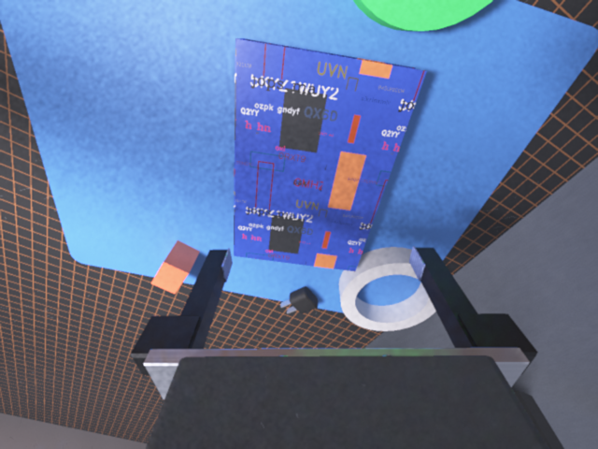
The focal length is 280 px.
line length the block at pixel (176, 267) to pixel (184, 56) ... 0.175 m.
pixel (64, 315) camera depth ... 0.366 m.
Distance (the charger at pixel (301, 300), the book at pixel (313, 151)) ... 0.173 m.
